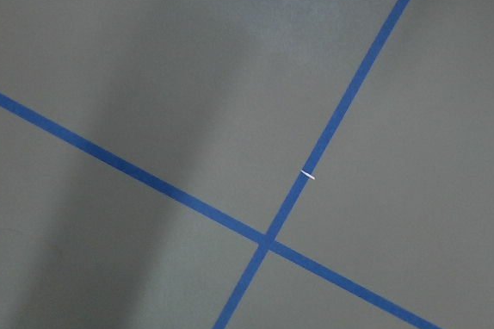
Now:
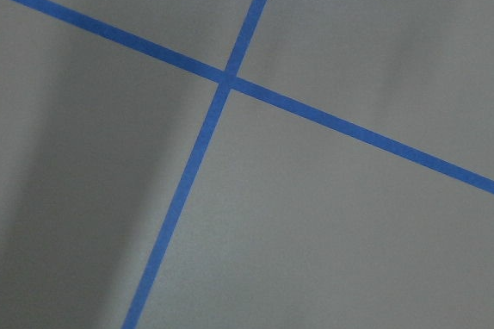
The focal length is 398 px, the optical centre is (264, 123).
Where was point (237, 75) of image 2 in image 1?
[276, 239]
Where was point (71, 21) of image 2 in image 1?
[147, 181]
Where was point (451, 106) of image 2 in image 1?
[446, 282]
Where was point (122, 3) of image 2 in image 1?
[190, 172]
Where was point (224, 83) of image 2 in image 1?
[263, 244]
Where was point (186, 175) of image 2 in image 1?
[221, 318]
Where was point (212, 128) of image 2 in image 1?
[248, 281]
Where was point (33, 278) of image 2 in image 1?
out of view
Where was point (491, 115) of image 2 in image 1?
[478, 293]
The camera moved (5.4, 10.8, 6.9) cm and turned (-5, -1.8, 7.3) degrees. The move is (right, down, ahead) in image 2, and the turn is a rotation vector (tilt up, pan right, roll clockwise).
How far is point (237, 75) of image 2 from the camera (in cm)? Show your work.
In image 1: (276, 239)
Lens distortion: small
With the camera's turn undone = (276, 239) rotated by (5, 1.8, -7.3) degrees = (300, 199)
Shift in y = 199 - 75 = 124 px
Pixels from centre = 199 - 123 = 76 px
Depth = (focal length × move down - pixels from centre × move ahead) / shift = (398 × 10.8 - 76 × 6.9) / 124 = (4298.4 - 524.4) / 124 = 3774 / 124 = 30.4 cm
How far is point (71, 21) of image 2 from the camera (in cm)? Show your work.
In image 1: (147, 181)
Lens distortion: small
With the camera's turn undone = (147, 181) rotated by (5, 1.8, -7.3) degrees = (168, 159)
Shift in y = 159 - 21 = 138 px
Pixels from centre = 159 - 123 = 36 px
Depth = (focal length × move down - pixels from centre × move ahead) / shift = (398 × 10.8 - 36 × 6.9) / 138 = (4298.4 - 248.4) / 138 = 4050 / 138 = 29.3 cm
